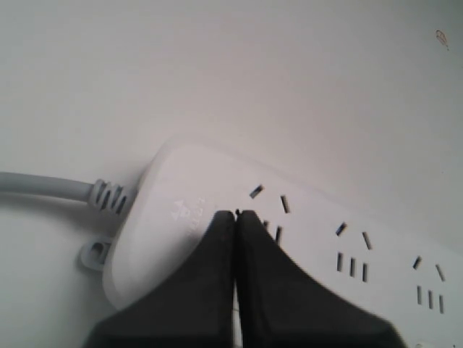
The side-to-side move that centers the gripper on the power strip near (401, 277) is 7.8 centimetres right.
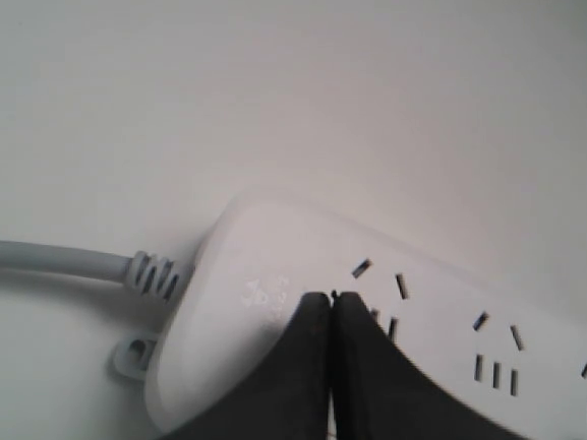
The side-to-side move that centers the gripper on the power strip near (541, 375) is 6.8 centimetres right.
